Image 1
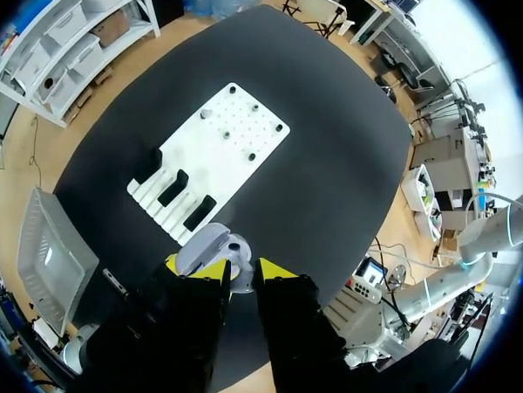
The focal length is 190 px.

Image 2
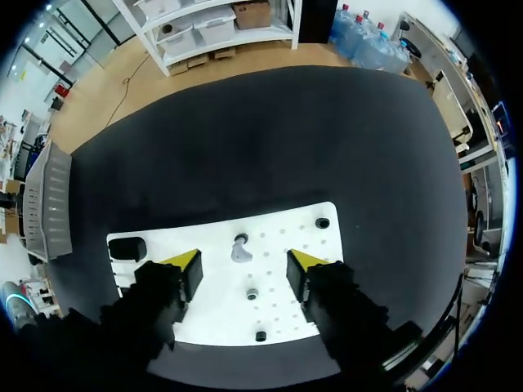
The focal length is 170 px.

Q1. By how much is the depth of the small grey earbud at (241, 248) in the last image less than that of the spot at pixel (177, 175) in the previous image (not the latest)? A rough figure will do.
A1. 13cm

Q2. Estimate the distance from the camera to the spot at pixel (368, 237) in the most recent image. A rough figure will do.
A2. around 16cm

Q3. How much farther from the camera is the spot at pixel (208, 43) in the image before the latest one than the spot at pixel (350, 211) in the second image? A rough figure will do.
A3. 16cm

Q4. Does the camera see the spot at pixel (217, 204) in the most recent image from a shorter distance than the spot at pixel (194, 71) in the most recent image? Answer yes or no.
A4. yes

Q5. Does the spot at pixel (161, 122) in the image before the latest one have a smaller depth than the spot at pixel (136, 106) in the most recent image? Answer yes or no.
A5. yes

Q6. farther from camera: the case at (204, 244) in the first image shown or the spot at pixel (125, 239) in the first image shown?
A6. the spot at pixel (125, 239) in the first image shown

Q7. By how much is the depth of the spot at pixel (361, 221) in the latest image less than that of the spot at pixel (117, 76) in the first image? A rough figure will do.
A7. 73cm

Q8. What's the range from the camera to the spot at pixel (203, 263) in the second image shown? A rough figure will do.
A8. around 16cm

